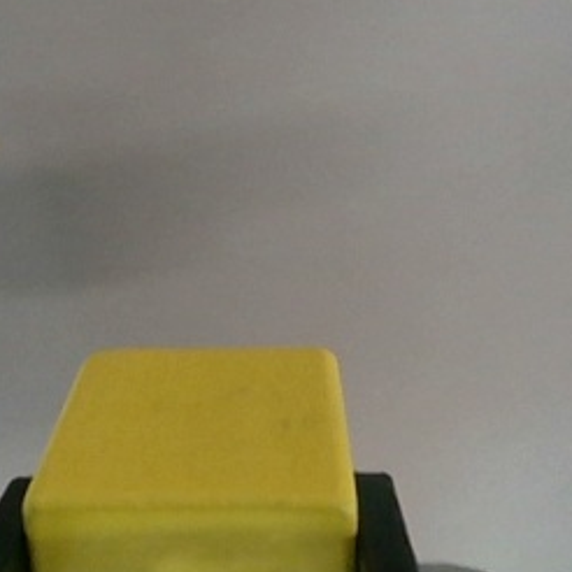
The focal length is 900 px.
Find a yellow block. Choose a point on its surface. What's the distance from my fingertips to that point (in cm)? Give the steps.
Where the fingertips would meet: pixel (199, 517), depth ≈ 16.4 cm
Yellow block: pixel (194, 494), depth ≈ 13.4 cm
Ahead = object depth - fingertip depth = 13.4 - 16.4 = -3.0 cm
Right of the fingertips ≈ 0.1 cm
Down from the fingertips ≈ -1.4 cm
Straight-line distance = √(ahead² + right² + down²) = √((-3.0)² + 0.1² + (-1.4)²) = 3.3 cm
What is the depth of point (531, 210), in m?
0.352
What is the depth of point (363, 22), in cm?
31.9
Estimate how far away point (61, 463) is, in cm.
14.3
